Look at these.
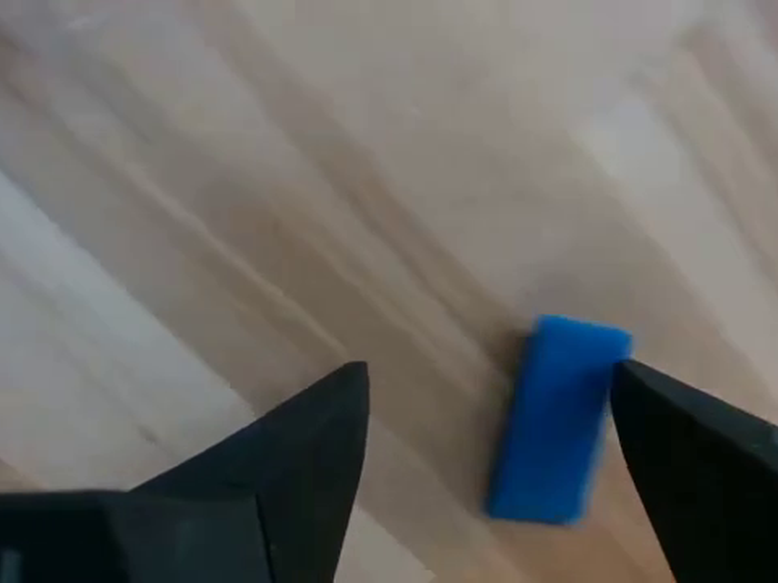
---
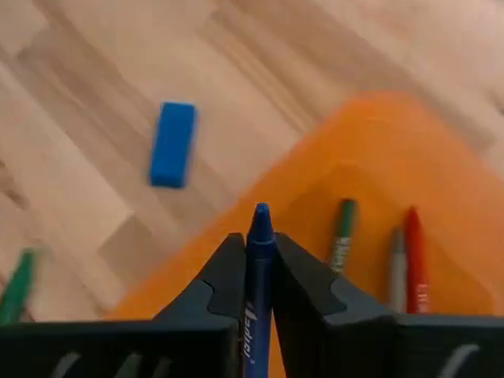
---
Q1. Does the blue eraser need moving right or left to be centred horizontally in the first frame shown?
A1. left

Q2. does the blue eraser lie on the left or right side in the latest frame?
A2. left

